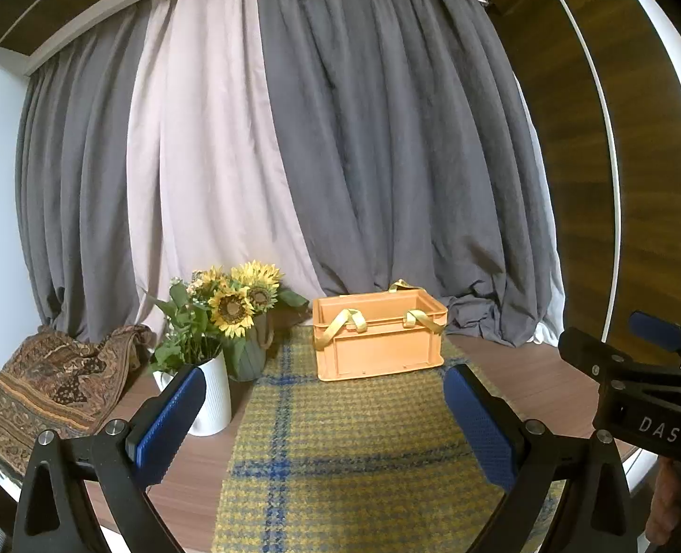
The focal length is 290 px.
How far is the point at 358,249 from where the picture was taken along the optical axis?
2.419 ft

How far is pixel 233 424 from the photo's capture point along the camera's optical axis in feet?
1.540

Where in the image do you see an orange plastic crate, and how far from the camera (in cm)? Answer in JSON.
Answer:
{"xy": [378, 338], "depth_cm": 59.6}

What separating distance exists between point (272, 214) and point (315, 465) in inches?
23.23

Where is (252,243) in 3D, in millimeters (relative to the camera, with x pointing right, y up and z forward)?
(-228, 86, 721)

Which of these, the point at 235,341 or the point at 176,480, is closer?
the point at 176,480

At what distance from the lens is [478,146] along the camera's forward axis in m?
0.623

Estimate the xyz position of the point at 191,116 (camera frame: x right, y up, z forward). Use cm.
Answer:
(-38.3, 42.5, 59.8)

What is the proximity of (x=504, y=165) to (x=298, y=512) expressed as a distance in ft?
2.639

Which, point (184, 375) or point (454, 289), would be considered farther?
point (454, 289)

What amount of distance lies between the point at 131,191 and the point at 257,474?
0.750m

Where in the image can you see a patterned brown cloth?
[53,383]

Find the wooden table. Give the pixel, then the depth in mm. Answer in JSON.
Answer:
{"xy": [187, 482], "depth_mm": 318}

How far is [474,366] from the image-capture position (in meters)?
0.603

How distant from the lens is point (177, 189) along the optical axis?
0.632 m

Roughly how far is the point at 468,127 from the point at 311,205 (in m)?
0.460

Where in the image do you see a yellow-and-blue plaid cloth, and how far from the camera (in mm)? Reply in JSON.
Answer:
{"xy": [342, 453], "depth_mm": 395}

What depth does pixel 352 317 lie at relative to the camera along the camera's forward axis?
571 mm

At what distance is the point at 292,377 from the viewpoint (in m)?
0.630

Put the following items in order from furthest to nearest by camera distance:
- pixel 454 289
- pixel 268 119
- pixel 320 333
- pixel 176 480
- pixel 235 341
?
pixel 454 289 → pixel 268 119 → pixel 320 333 → pixel 235 341 → pixel 176 480

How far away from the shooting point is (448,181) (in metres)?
0.695
